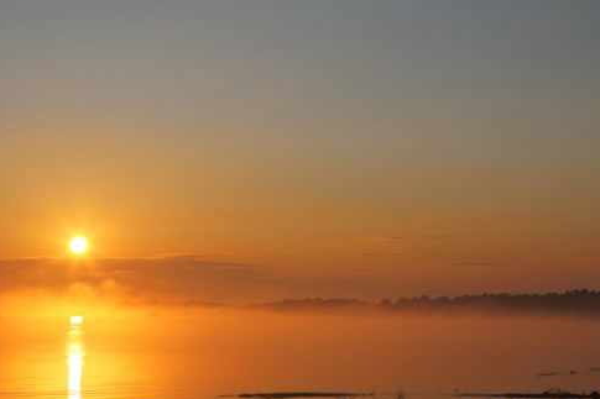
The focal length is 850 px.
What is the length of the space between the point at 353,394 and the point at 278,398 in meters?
5.33

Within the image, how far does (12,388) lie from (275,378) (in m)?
22.3

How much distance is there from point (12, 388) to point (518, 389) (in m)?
39.3

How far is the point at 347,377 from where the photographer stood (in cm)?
7438

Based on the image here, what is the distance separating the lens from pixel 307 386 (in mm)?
67691

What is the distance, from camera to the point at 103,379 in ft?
250

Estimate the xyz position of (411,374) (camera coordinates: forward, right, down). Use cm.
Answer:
(7604, 978, 1549)

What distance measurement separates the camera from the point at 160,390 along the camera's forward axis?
65262 mm

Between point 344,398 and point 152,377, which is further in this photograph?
point 152,377

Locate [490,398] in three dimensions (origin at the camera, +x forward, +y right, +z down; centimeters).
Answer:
(5535, 1213, 1272)

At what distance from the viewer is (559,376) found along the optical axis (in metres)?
72.2

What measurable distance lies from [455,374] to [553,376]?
811cm

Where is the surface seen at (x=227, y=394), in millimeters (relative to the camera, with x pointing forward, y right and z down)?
(62135, -5322, 14234)

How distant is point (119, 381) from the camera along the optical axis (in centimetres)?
7623

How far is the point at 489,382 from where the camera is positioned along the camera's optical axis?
67749 mm

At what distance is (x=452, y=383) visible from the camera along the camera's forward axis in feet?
220

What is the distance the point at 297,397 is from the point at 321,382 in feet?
42.2

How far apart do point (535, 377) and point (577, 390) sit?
13.8 metres

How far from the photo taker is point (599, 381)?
65992mm
